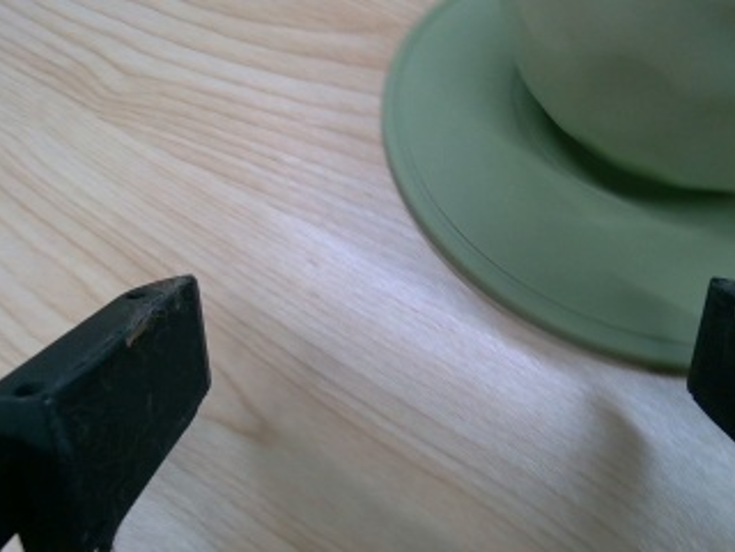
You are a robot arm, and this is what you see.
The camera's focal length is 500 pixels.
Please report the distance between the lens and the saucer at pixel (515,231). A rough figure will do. 5 in
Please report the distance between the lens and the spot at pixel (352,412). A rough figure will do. 4 in
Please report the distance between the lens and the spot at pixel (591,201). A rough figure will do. 5 in
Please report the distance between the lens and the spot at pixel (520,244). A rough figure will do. 5 in
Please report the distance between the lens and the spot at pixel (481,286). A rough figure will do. 5 in
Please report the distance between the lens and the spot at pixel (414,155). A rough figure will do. 5 in
